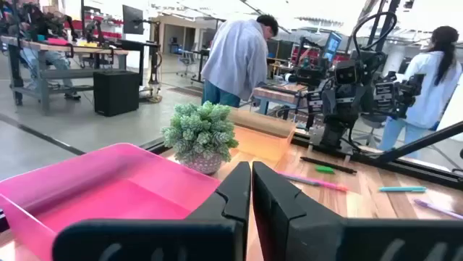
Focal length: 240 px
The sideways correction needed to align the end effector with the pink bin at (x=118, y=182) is 215 millimeters to the left.
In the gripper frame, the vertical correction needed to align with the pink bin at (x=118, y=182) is 168 millimeters down.
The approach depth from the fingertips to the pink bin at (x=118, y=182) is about 262 millimeters.
